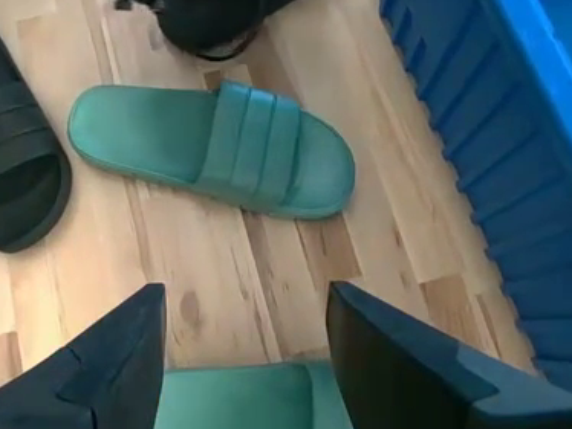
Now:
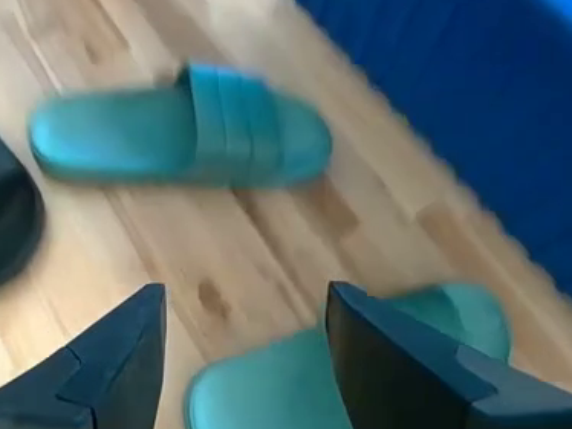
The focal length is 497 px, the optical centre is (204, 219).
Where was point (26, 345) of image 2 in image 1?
[29, 305]
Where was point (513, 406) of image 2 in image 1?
on the gripper
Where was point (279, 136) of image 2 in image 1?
[294, 171]
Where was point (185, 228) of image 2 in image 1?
[188, 235]
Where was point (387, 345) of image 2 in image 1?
on the gripper
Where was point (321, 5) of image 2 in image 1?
[400, 25]
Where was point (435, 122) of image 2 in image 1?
[477, 188]
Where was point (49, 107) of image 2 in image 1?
[96, 92]
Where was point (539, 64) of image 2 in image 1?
[566, 182]
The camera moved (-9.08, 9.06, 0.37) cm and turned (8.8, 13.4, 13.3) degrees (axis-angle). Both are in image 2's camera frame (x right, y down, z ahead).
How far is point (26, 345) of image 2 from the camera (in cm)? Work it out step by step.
Same point in image 1: (29, 305)
Lens distortion: small
Corrected for the turn = (29, 305) rotated by (-8.8, -13.4, -13.3) degrees = (-88, 462)
Shift in y = 462 - 345 = 117 px
Pixels from centre = 462 - 219 = 243 px
Depth = (focal length * move down - pixels from centre * move ahead) / shift = (497 * 9.06 - 243 * 0.37) / 117 = (4502.82 - 89.91) / 117 = 4412.91 / 117 = 37.7 cm
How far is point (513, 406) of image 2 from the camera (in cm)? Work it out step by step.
Same point in image 1: it moves with the camera, so can't triangulate
Estimated depth ≈ 5.6 cm
